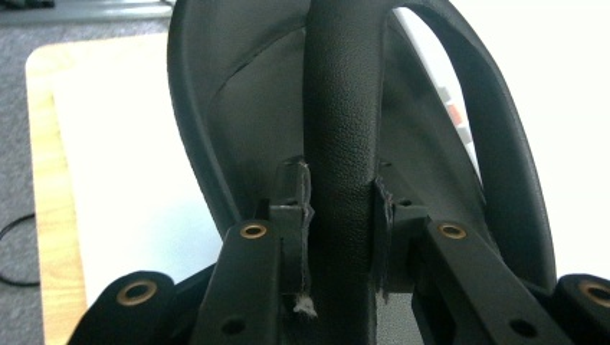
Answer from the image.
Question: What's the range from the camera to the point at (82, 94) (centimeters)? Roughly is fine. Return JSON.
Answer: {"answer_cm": 32}

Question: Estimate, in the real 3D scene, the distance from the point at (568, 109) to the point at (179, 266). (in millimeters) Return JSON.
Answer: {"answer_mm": 526}

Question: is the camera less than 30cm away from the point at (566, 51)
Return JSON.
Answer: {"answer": false}

